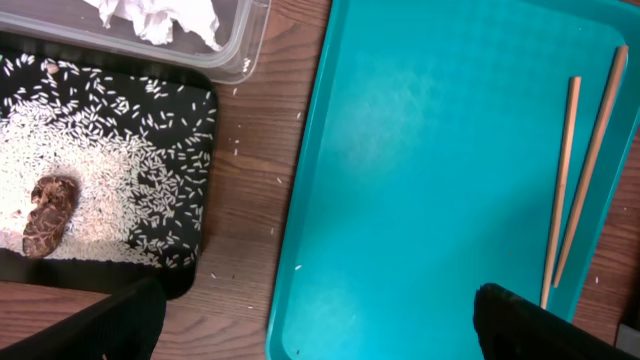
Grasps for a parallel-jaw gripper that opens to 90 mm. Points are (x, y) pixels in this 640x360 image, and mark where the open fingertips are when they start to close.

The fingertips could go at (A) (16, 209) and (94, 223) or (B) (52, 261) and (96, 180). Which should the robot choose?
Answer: A

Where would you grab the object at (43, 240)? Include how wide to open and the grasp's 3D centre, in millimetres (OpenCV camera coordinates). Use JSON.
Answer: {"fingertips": [[25, 209], [86, 219]], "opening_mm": 49, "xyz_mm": [-229, 29, 278]}

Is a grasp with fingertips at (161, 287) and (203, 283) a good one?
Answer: Yes

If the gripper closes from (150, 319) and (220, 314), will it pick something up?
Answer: No

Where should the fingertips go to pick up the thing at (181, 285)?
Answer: [[146, 287], [217, 285]]

